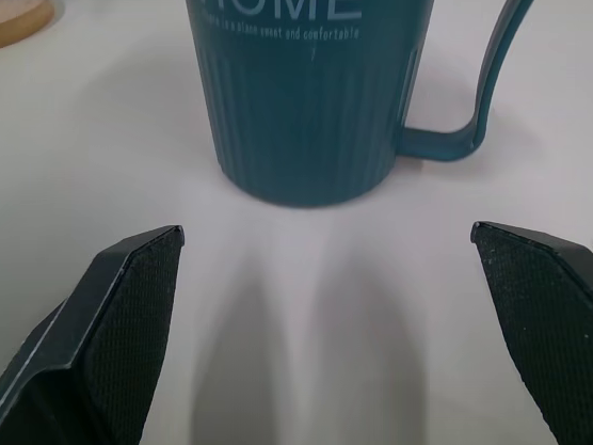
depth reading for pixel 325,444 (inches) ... 4
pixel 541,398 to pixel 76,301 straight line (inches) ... 3
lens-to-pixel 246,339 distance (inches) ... 5
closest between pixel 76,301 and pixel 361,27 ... pixel 76,301
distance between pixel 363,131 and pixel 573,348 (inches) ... 3
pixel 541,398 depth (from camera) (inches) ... 3
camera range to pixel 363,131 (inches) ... 5
